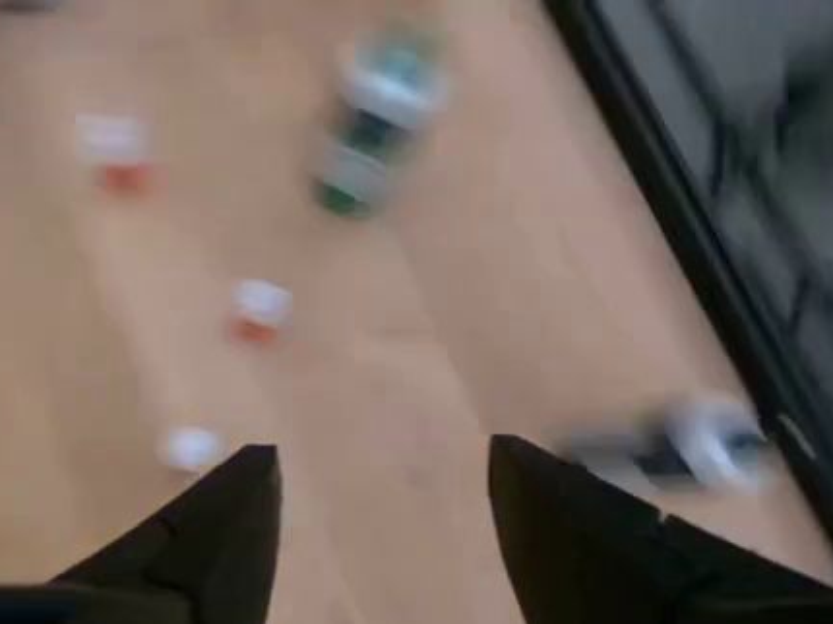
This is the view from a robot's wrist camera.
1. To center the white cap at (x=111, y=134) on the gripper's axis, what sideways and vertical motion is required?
10.7 centimetres left, 4.9 centimetres up
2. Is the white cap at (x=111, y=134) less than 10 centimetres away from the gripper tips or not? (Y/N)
N
